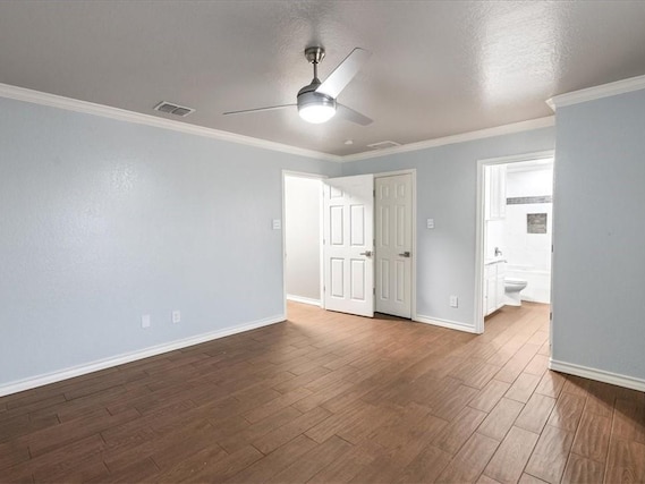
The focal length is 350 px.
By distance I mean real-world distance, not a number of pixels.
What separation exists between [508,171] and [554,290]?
369 centimetres

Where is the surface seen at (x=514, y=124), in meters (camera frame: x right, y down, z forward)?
(2.10, -1.30, 3.92)

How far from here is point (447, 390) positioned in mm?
2860

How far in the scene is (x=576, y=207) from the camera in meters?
3.11

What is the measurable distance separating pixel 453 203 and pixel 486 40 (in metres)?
2.49

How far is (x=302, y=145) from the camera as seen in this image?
15.7 ft

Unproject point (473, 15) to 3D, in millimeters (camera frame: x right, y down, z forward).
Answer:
(808, -1220, 1905)

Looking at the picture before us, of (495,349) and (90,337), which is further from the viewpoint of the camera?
(495,349)

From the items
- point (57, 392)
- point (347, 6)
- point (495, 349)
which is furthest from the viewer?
point (495, 349)

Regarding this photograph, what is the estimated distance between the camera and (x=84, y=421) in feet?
7.79

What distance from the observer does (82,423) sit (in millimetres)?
2347

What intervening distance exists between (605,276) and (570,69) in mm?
1684

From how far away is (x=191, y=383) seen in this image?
295cm

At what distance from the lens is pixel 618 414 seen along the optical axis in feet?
8.30

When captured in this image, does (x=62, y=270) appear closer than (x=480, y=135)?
Yes

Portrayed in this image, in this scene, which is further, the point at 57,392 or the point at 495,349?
the point at 495,349

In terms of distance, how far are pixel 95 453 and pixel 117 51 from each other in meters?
2.50

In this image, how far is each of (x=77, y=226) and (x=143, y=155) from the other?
36.5 inches

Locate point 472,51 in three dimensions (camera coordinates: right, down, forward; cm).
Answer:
(96, -123, 229)

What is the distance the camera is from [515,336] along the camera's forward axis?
4262 mm

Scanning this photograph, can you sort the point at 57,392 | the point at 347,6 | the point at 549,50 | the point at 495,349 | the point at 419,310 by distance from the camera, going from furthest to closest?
the point at 419,310, the point at 495,349, the point at 57,392, the point at 549,50, the point at 347,6

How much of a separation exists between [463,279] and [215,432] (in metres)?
3.38

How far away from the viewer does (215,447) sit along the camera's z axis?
6.92 feet
